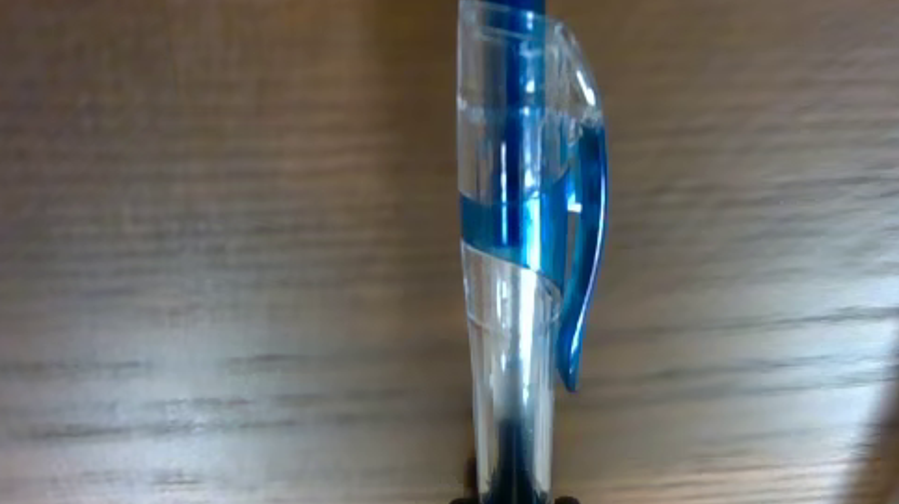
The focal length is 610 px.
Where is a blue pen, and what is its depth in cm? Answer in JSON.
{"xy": [529, 105], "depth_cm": 6.6}
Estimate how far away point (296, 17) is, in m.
0.06
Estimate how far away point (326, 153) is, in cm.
7.1
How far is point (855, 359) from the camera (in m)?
0.09
